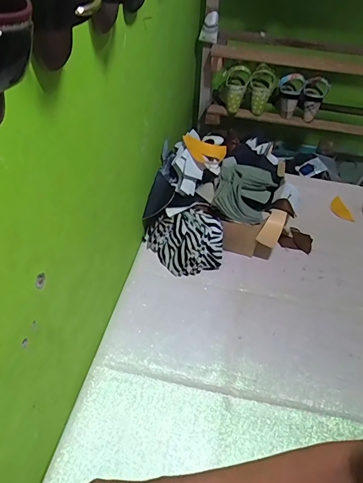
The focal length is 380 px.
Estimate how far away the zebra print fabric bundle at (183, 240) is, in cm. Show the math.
Opposite edges: (143, 240), (222, 240)
Real span ≈ 20.0 cm
Apparent span = 222 - 143 = 79 px
Depth = focal length · real span / apparent span = 380 · 20.0 / 79 = 96.2 cm
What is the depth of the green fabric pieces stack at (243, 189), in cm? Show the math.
Opposite edges: (220, 166), (278, 187)
Real span ≈ 15.6 cm
Apparent span = √((278 - 220)² + (187 - 166)²) = 62 px
Depth = focal length · real span / apparent span = 380 · 15.6 / 62 = 95.6 cm
